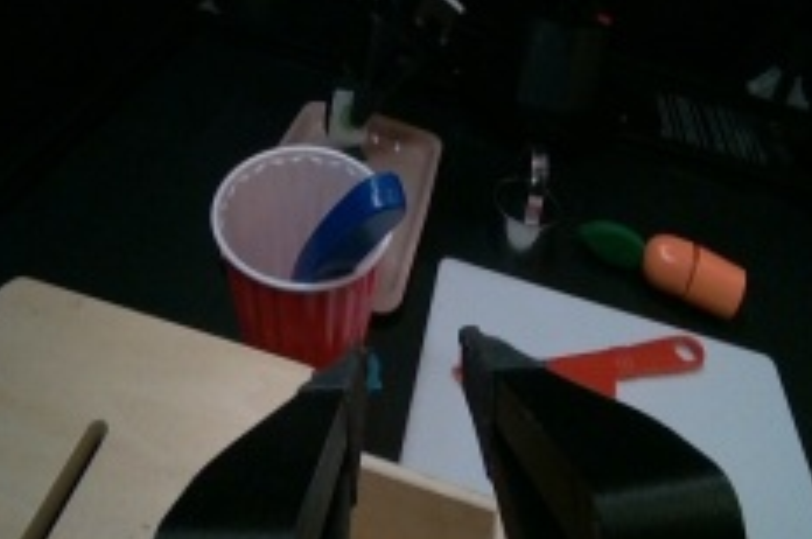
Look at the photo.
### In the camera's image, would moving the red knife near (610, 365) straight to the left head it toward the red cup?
yes

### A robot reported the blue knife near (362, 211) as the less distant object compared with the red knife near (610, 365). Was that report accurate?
yes

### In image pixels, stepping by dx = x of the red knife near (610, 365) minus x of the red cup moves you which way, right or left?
right

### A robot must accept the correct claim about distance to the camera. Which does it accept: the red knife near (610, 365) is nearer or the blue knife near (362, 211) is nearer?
the blue knife is nearer

